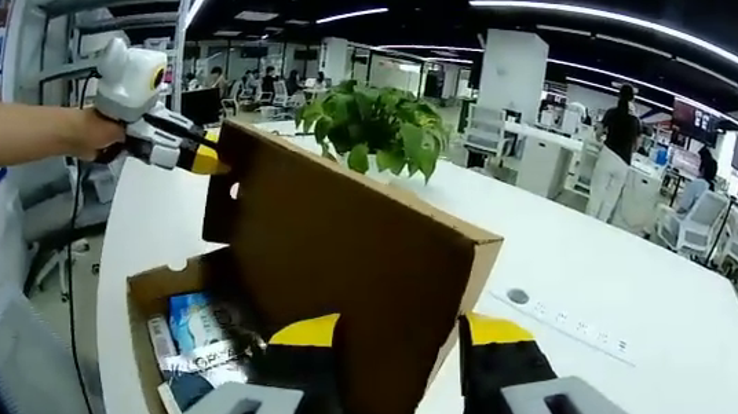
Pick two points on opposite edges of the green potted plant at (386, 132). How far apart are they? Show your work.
Actual size ≈ 37.5 cm
Endpoints: (296, 114), (444, 144)
Apparent size = √((444 − 296)² + (144 − 114)²) = 151 px
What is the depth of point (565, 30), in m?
3.937
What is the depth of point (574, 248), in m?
0.606
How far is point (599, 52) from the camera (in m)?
4.326
